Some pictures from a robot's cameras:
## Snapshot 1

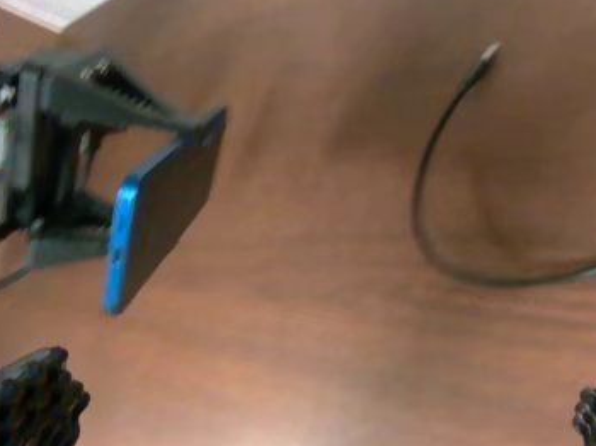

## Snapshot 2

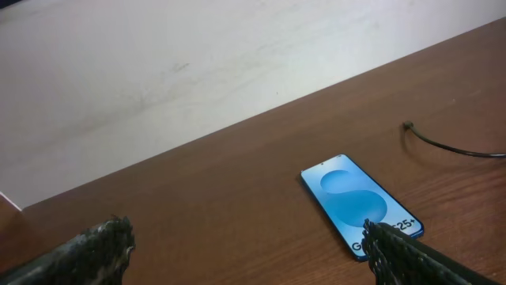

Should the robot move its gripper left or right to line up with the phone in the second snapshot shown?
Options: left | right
right
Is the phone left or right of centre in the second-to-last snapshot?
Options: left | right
left
